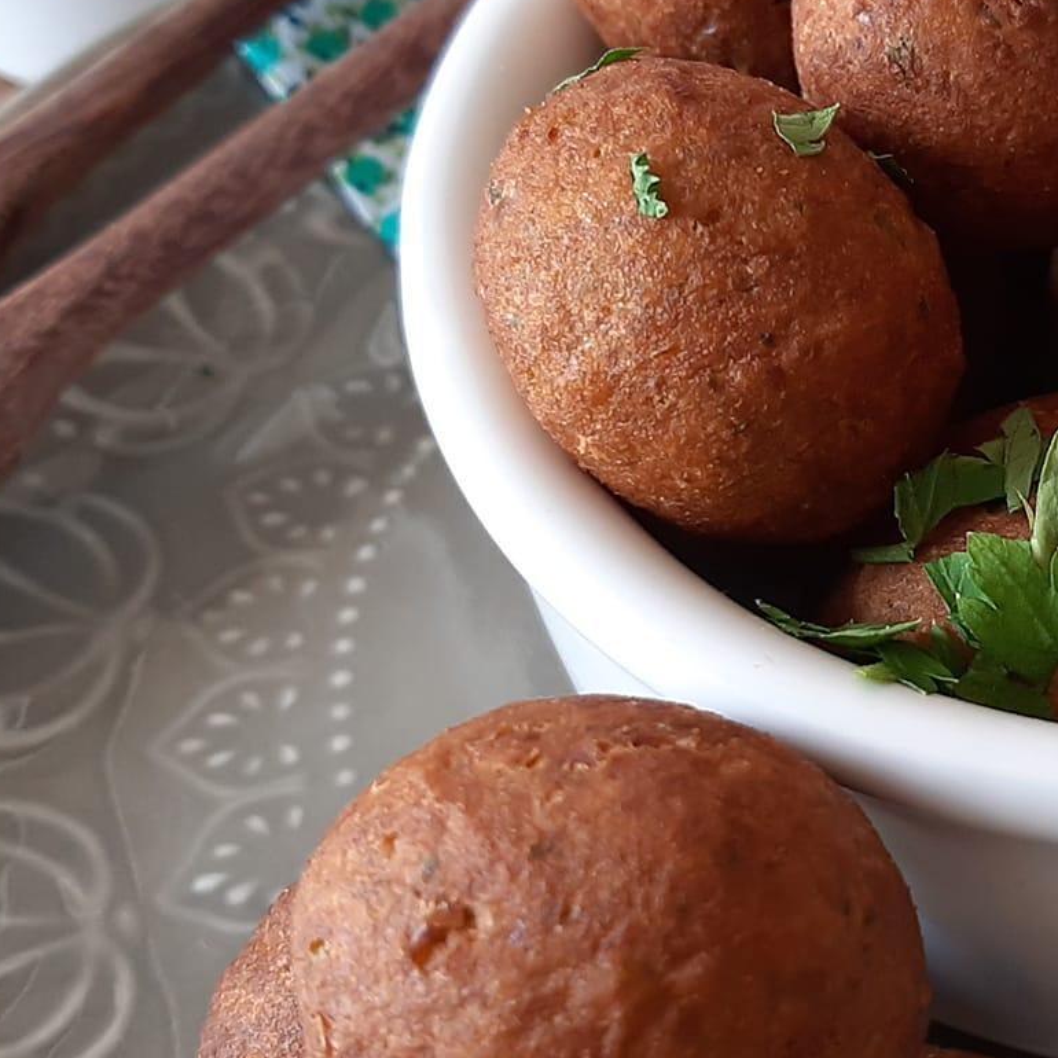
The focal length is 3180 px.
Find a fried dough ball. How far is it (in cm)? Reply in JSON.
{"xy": [601, 974], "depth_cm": 19.1}
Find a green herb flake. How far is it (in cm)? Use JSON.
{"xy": [837, 631], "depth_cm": 22.0}
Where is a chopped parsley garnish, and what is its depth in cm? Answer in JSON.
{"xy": [983, 569], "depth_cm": 21.3}
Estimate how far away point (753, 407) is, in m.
0.21
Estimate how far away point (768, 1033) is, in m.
0.19
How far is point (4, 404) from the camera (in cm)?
25.9
